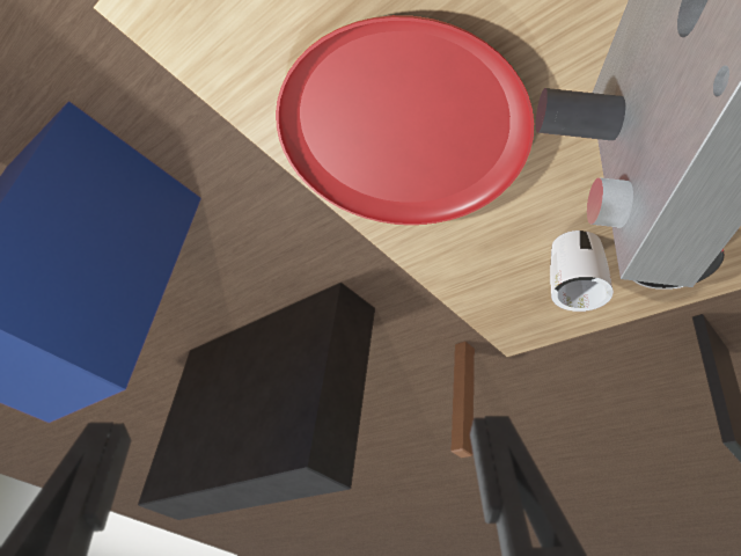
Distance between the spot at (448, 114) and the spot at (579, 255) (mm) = 169
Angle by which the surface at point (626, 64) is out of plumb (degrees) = 0
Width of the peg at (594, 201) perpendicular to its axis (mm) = 26
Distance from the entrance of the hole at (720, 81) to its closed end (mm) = 3
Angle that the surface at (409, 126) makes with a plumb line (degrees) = 90
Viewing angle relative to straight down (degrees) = 53
